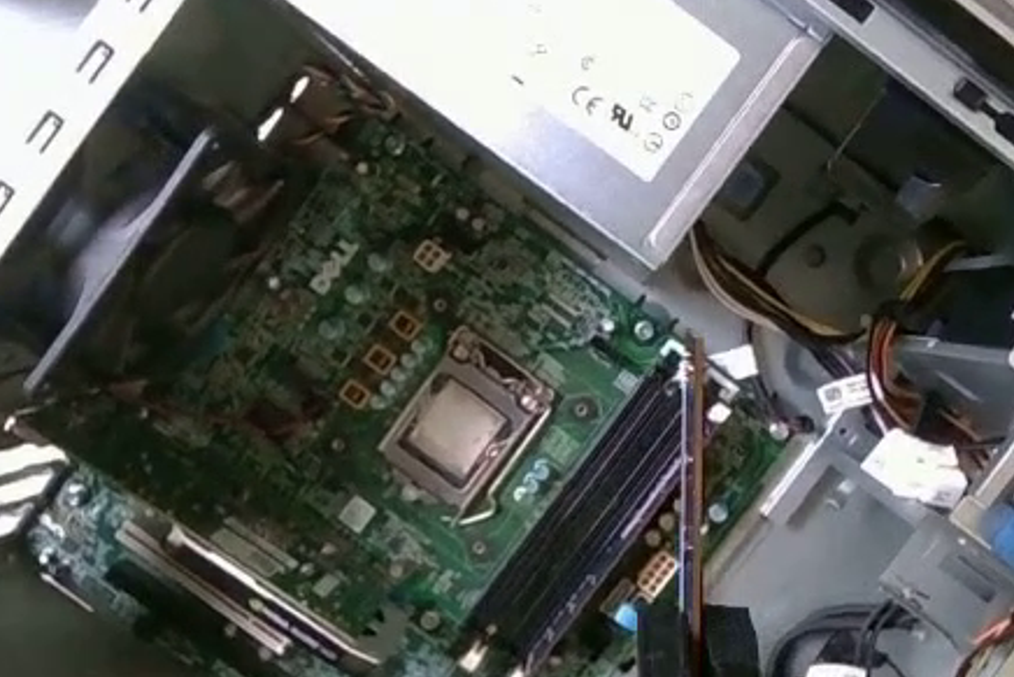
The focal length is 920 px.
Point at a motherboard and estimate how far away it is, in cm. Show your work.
Location: (394, 480)
Edges: (221, 674), (561, 242)
Span in the image = sqrt((561 - 221)**2 + (674 - 242)**2) = 550 px
Real span ~ 24.1 cm
Depth = focal length * real span / span in the image = 920 * 24.1 / 550 = 40.3 cm
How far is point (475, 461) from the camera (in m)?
0.392
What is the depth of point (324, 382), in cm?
39.5
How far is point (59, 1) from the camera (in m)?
0.392
